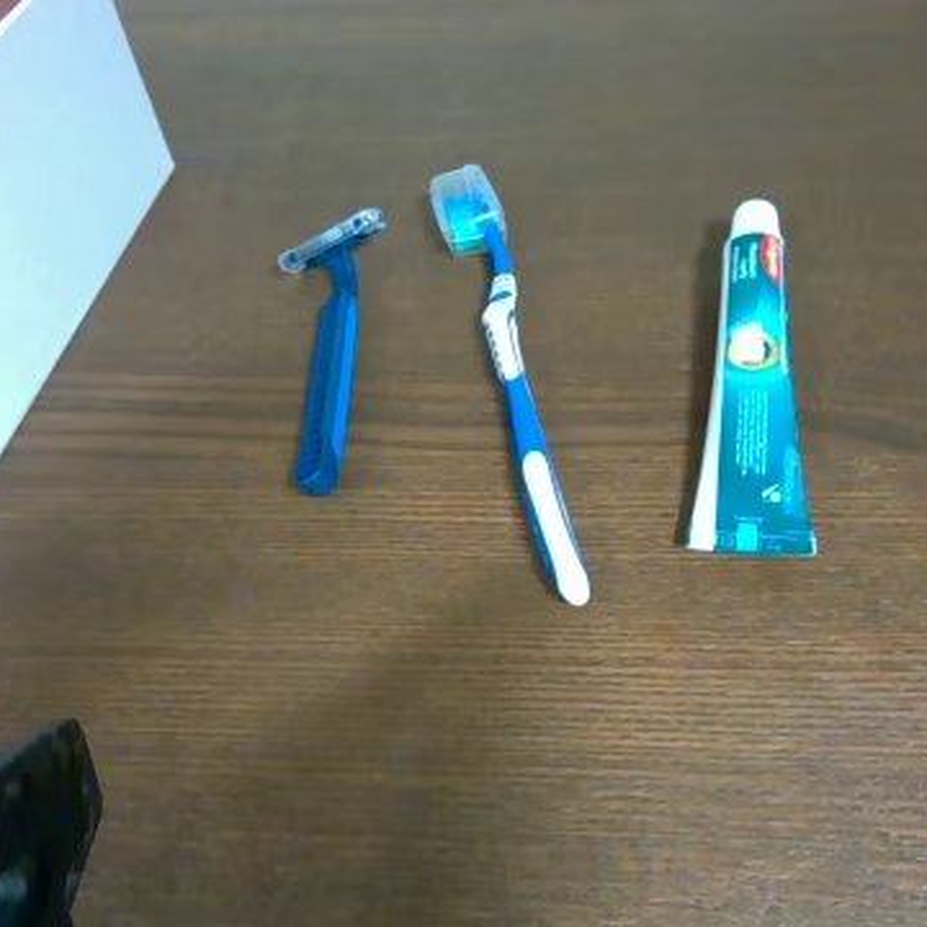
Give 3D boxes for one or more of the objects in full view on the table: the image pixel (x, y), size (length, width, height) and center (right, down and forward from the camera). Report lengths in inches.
- teal toothpaste tube: [750, 498], [5.2, 1.3, 1.0], [3.8, -1.3, 10.6] in
- blue razor: [467, 209], [7.3, 0.9, 0.7], [0.7, -1.5, 11.3] in

